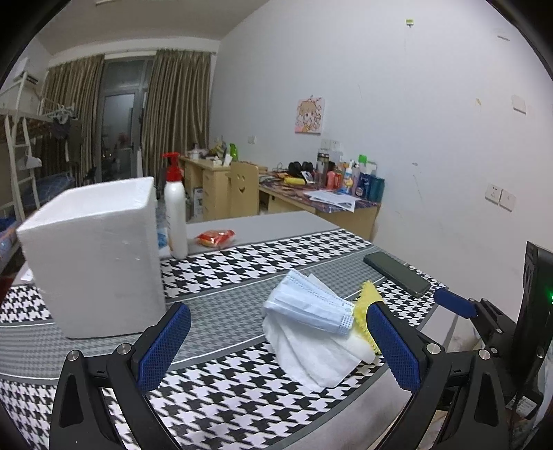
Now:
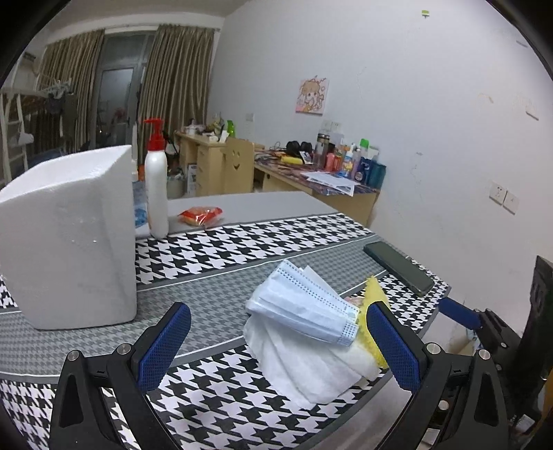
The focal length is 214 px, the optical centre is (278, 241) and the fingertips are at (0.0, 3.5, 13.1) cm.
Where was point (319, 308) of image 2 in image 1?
[321, 305]
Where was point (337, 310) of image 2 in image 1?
[336, 306]
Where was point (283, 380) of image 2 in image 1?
[297, 369]
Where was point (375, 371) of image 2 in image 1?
[372, 356]
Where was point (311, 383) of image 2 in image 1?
[319, 369]
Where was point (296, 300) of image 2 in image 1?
[303, 299]
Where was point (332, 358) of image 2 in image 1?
[336, 347]
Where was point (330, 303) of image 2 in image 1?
[330, 300]
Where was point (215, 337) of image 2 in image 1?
[237, 337]
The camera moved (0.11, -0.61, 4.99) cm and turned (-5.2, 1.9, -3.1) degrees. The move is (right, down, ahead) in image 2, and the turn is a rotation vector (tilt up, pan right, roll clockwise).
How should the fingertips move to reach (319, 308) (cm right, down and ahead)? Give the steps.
In image 1: (321, 305)
Lens distortion: small
Corrected for the turn = (321, 305) rotated by (5.2, -1.9, 3.1) degrees = (310, 286)
Shift in y = 286 - 308 = -22 px
Pixels from centre = 286 - 241 = 45 px
Depth = (focal length · move down - pixels from centre · move ahead) / shift = (214 · (-0.61) - 45 · 4.99) / (-22) = (-130.54 - 224.55) / (-22) = -355.09 / (-22) = 16.1 cm
Right of the camera ≈ 3.3 cm
Down from the camera ≈ 5.4 cm
From the fingertips = (right, down, depth) - fingertips = (3.3, 5.4, 16.1) - (0.0, 3.5, 13.1) = (3.3, 1.9, 3.0) cm
Between the fingers? no
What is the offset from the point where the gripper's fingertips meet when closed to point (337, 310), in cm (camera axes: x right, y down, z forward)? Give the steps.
In image 1: (336, 306)
Lens distortion: small
Corrected for the turn = (336, 306) rotated by (5.2, -1.9, 3.1) degrees = (324, 288)
Shift in y = 288 - 310 = -22 px
Pixels from centre = 288 - 241 = 47 px
Depth = (focal length · move down - pixels from centre · move ahead) / shift = (214 · (-0.61) - 47 · 4.99) / (-22) = (-130.54 - 234.53) / (-22) = -365.07 / (-22) = 16.6 cm
Right of the camera ≈ 4.9 cm
Down from the camera ≈ 5.7 cm
From the fingertips = (right, down, depth) - fingertips = (4.9, 5.7, 16.6) - (0.0, 3.5, 13.1) = (4.9, 2.2, 3.5) cm
Between the fingers? no
